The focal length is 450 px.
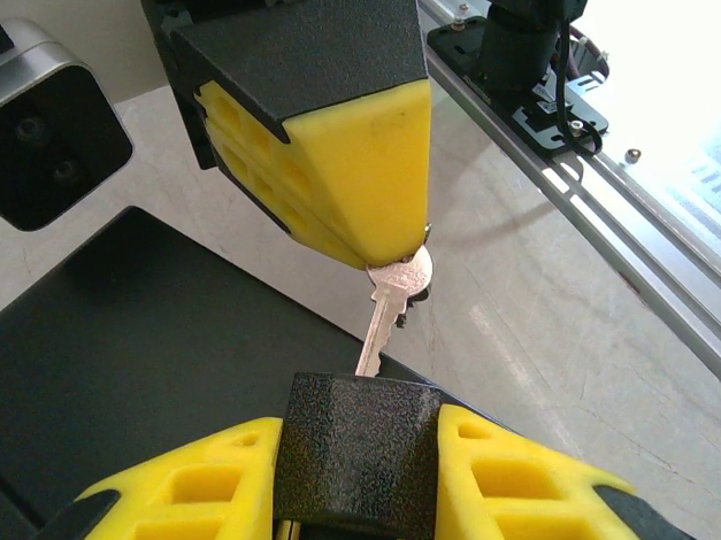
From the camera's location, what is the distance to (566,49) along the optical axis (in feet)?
1.19

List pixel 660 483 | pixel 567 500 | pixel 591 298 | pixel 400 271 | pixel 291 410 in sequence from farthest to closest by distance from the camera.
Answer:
pixel 591 298 > pixel 660 483 > pixel 400 271 > pixel 291 410 > pixel 567 500

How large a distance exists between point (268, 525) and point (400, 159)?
0.07 meters

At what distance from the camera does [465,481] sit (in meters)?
0.07

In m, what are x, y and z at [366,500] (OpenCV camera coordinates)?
(0.001, 0.038, 0.075)

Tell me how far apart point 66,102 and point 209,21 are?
47 mm

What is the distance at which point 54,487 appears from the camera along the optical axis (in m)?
0.09

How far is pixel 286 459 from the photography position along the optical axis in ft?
0.26

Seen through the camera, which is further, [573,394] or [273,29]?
[573,394]

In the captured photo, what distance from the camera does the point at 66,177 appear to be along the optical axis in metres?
0.13

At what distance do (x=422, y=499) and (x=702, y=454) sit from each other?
262mm

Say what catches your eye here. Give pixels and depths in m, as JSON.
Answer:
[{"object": "black box", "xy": [139, 337], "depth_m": 0.114}, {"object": "padlock", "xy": [358, 446], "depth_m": 0.080}, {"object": "key", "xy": [386, 313], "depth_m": 0.103}]

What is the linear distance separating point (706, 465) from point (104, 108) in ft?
1.09

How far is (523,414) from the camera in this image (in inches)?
10.65

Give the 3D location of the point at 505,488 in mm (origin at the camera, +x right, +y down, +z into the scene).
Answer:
(23, 35, 72)

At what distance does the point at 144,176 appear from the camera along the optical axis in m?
0.39

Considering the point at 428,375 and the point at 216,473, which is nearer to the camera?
the point at 216,473

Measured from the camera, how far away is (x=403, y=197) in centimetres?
10.2
